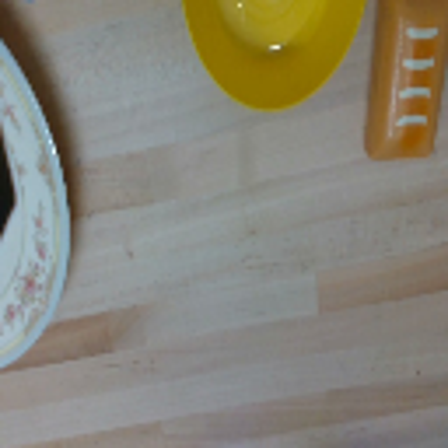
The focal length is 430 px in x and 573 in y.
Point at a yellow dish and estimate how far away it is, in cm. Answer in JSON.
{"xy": [267, 54], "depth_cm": 31.8}
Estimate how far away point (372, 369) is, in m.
0.426
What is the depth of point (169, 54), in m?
0.322
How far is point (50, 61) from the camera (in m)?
0.322
